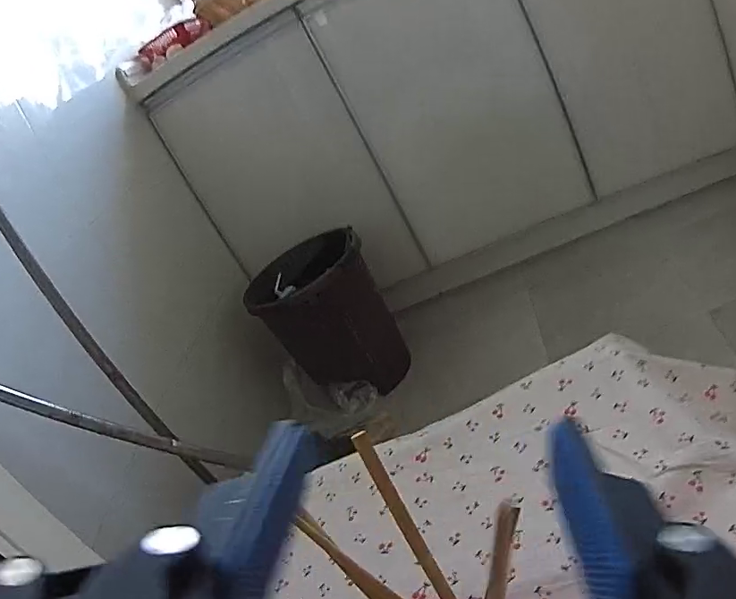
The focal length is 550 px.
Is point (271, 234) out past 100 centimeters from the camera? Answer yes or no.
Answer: Yes
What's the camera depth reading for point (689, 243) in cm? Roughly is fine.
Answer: 99
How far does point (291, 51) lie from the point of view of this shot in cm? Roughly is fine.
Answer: 102
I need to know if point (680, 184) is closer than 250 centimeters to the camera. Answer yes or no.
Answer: Yes
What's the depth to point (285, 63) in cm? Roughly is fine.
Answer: 103
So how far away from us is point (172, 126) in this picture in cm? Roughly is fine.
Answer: 112
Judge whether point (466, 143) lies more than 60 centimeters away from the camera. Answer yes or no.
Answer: Yes
